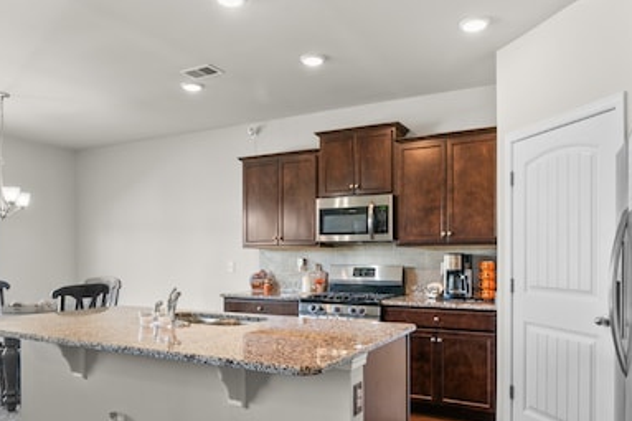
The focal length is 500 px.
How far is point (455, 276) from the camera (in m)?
4.227
